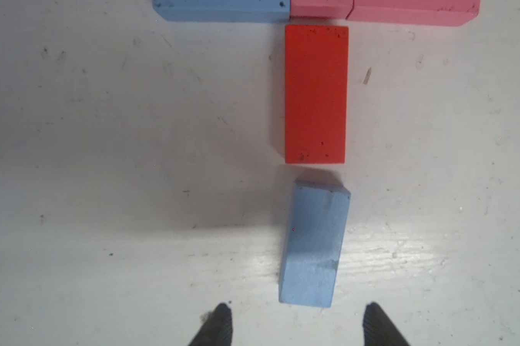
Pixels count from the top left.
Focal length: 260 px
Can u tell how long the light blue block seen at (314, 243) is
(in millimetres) 63 mm
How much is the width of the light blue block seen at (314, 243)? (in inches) 1.1 in
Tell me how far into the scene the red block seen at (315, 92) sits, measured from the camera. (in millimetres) 123 mm
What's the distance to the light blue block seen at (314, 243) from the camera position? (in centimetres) 13.4 cm
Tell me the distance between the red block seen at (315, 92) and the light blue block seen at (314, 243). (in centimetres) 7.1 cm
